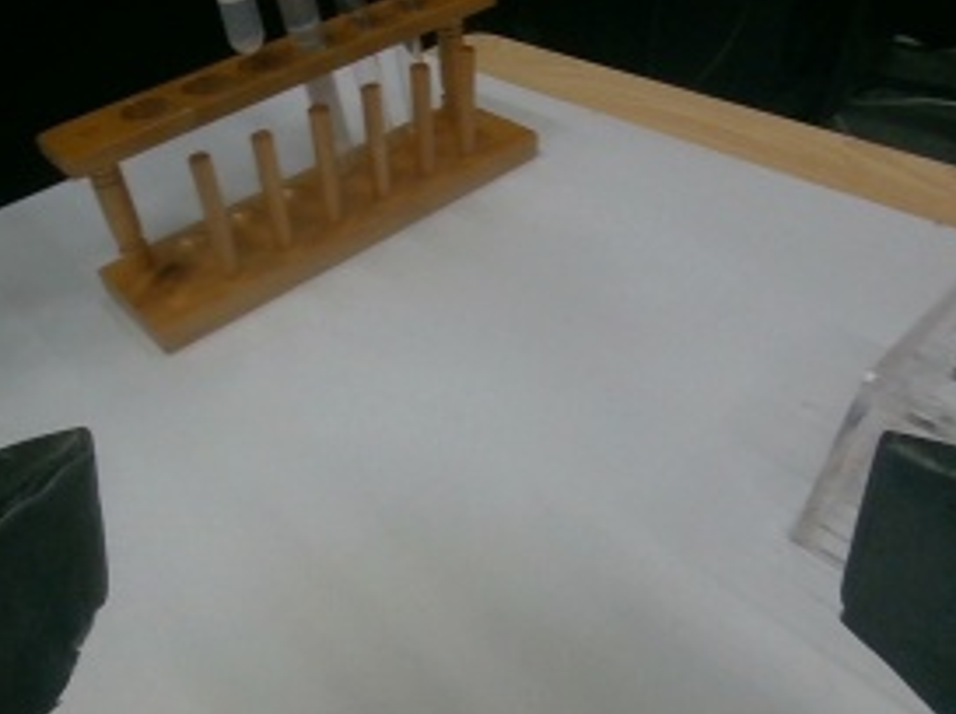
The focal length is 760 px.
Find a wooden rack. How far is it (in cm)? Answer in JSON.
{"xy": [190, 278], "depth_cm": 35.8}
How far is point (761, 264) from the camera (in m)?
0.347
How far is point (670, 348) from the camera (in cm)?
31.6
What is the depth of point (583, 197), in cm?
40.1
